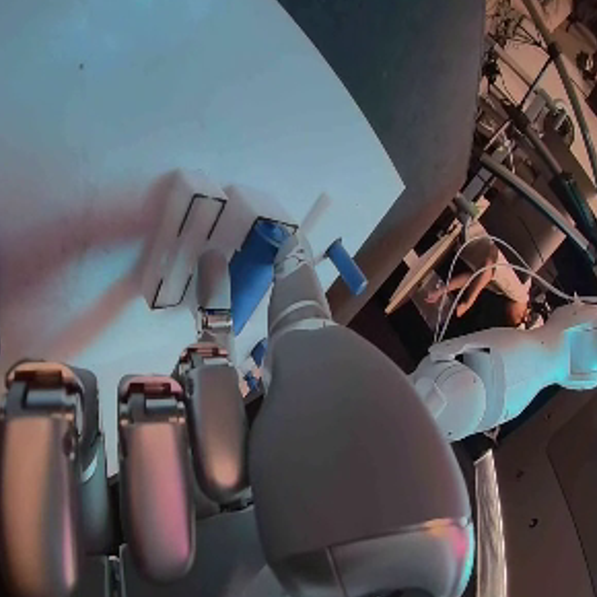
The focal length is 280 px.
**camera to the spot at (x=58, y=116) distance pls**
5.4 centimeters or so.

**Distance of the spot at (x=493, y=441) from the lens?**
Depth: 259.8 centimeters.

**Quick sanity check: the spot at (x=350, y=124) more than 40 centimeters out from the camera? Reply YES or NO.**
NO.

